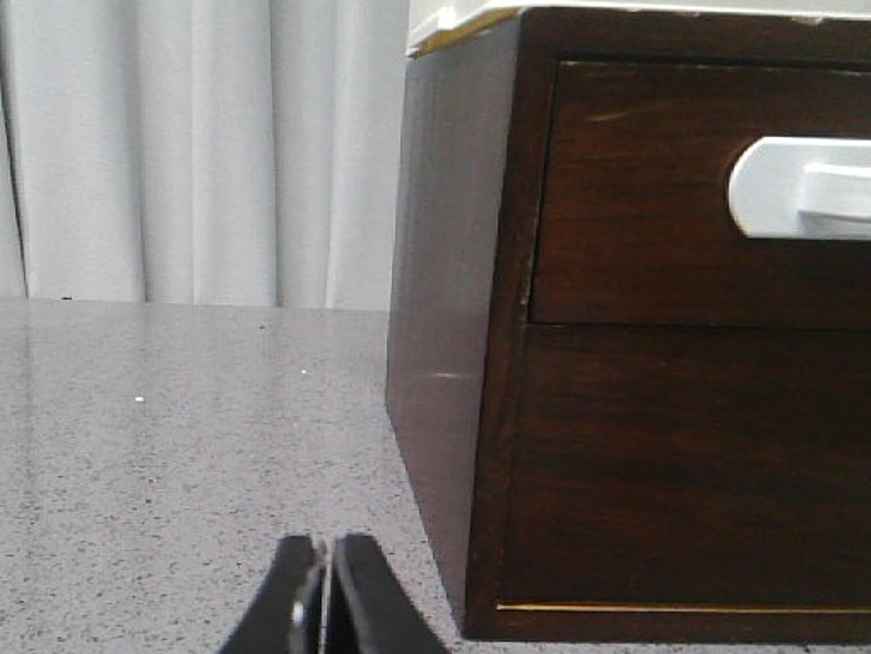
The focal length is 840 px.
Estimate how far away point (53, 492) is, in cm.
40.8
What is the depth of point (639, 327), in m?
0.27
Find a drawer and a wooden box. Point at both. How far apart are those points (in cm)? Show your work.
Drawer: pixel (640, 245), depth ~ 26.7 cm
Wooden box: pixel (632, 382), depth ~ 28.0 cm
Difference across the image ~ 4.4 cm
Depth difference = 28.0 - 26.7 = 1.3 cm
Distance = sqrt(difference across the image**2 + depth difference**2) = sqrt(4.4**2 + 1.3**2) = 4.6 cm
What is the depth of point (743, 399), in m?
0.28
